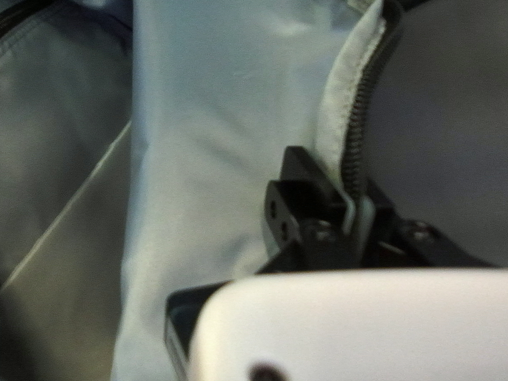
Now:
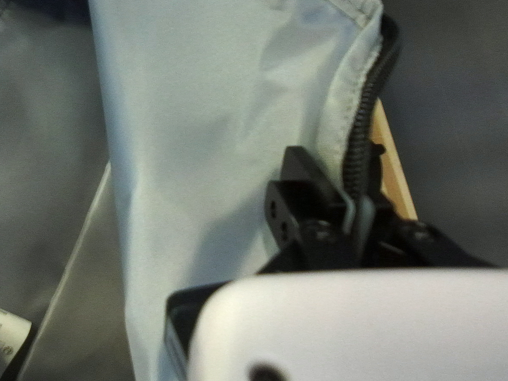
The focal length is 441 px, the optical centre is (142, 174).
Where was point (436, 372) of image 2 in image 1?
on the gripper
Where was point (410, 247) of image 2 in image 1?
on the gripper
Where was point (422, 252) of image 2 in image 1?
on the gripper
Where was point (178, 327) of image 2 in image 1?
on the gripper
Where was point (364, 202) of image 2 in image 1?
on the gripper
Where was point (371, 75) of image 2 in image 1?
moved
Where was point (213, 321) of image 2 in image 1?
on the gripper
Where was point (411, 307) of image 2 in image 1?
on the gripper
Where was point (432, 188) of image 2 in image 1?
hidden
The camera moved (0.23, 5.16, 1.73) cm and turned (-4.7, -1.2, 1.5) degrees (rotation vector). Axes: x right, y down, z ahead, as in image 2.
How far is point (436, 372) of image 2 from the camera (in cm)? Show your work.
Same point in image 1: it moves with the camera, so can't triangulate
Depth ≈ 6.3 cm
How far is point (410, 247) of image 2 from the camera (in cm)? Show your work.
Same point in image 1: it moves with the camera, so can't triangulate
Depth ≈ 10.9 cm
